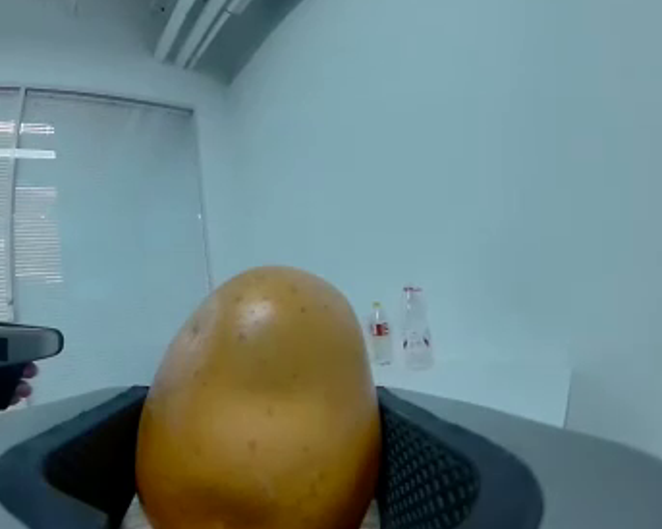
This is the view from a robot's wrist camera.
Depth to the spot at pixel x=101, y=302, please. -> Depth: 123 cm.
Determine whether the spot at pixel x=525, y=319 is positioned farther from the camera than the spot at pixel x=174, y=72. Yes or no? -> no
The spot at pixel x=101, y=302 and the spot at pixel x=174, y=72: distance? -> Best guess: 166 cm.
Say the depth of the spot at pixel x=379, y=302. -> About 121 cm from the camera.
I want to know how far the spot at pixel x=525, y=319 is from the spot at pixel x=379, y=302. -> roughly 54 cm
need distance the spot at pixel x=157, y=192 to the spot at pixel x=120, y=334 -> Somewhere around 87 cm.
